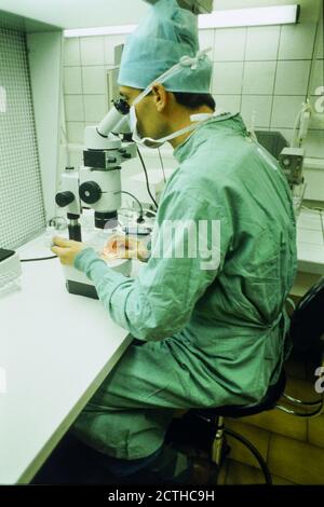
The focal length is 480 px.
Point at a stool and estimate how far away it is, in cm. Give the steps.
Position in the image: (216, 429)
Endpoints: (167, 440), (283, 392)
Size in pixels = √((283 − 167)² + (440 − 392)²) = 126 px
Actual size ≈ 33.1 cm
Distance = focal length × actual size ÷ size in pixels = 480 × 33.1 ÷ 126 = 126.1 cm
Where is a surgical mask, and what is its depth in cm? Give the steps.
Position in the image: (148, 90)
Endpoints: (144, 146), (201, 51)
Size in pixels = √((201 − 144)² + (146 − 51)²) = 111 px
Actual size ≈ 22.5 cm
Distance = focal length × actual size ÷ size in pixels = 480 × 22.5 ÷ 111 = 97.3 cm
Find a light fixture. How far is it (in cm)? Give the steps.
Position in the image: (213, 19)
Endpoints: (64, 35), (299, 11)
Size in pixels = √((299 − 64)² + (35 − 11)²) = 236 px
Actual size ≈ 88.2 cm
Distance = focal length × actual size ÷ size in pixels = 480 × 88.2 ÷ 236 = 179.4 cm
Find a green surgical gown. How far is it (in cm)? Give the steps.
Position in the image: (193, 299)
Endpoints: (135, 457), (255, 144)
Size in pixels = √((255 − 135)² + (457 − 144)²) = 335 px
Actual size ≈ 65.3 cm
Distance = focal length × actual size ÷ size in pixels = 480 × 65.3 ÷ 335 = 93.6 cm
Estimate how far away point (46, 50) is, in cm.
129.6
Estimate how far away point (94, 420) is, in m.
0.98
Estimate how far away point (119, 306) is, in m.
0.92
